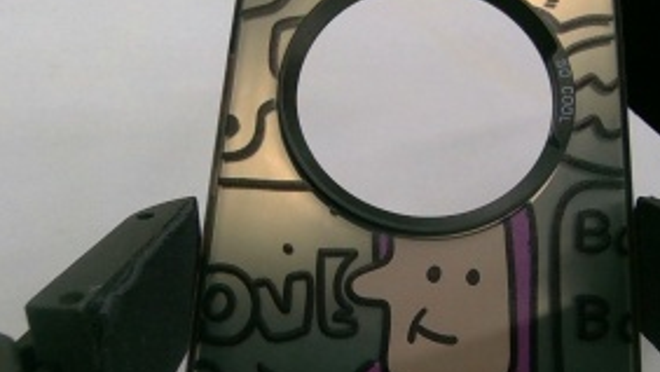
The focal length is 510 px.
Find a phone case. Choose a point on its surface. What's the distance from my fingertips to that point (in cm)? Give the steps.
Where the fingertips would meet: at (403, 251), depth ≈ 11.4 cm
Phone case: at (413, 366), depth ≈ 8.1 cm
Ahead = object depth - fingertip depth = 8.1 - 11.4 = -3.3 cm
Right of the fingertips ≈ -0.1 cm
Down from the fingertips ≈ 1.6 cm
Total distance = sqrt(ahead^2 + right^2 + down^2) = sqrt((-3.3)^2 + (-0.1)^2 + 1.6^2) = 3.7 cm
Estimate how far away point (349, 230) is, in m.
0.086
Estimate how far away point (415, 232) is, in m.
0.085
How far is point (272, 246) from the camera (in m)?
0.085
